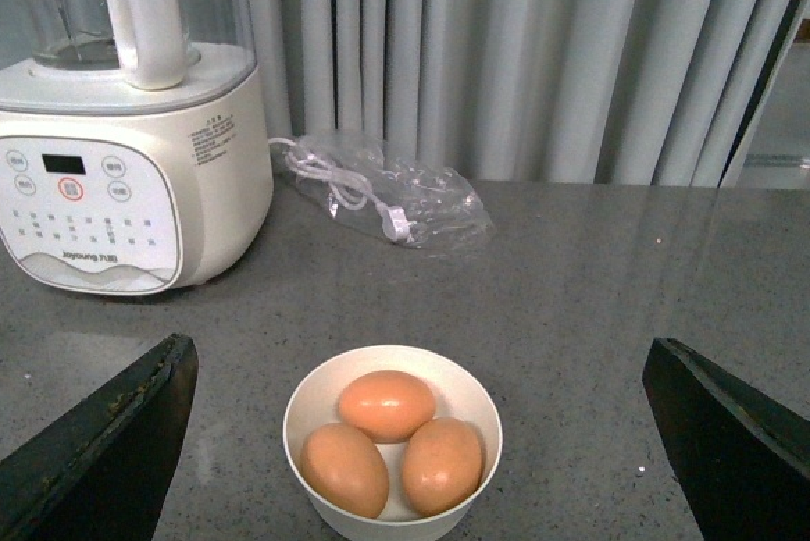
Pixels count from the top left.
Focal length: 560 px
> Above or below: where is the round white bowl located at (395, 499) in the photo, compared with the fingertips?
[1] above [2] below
2
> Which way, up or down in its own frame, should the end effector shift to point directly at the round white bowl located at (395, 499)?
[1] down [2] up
1
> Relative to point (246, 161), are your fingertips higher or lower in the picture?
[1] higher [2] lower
2
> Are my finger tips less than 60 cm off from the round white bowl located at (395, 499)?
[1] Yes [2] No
1
